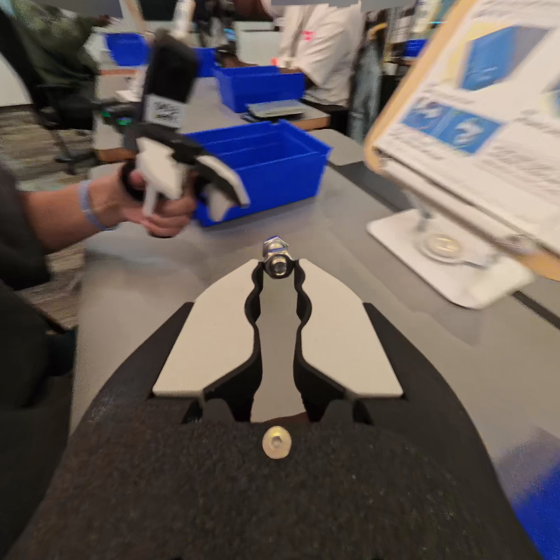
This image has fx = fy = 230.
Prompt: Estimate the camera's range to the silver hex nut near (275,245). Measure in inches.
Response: 5.4 inches

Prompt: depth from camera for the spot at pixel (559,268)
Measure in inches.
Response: 8.7 inches

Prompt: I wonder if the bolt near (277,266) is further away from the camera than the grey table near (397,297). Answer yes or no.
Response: no

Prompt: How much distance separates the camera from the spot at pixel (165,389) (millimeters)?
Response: 63 millimeters

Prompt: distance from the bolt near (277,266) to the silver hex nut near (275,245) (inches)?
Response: 0.6 inches

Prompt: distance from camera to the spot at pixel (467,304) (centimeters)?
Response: 33.8 centimeters

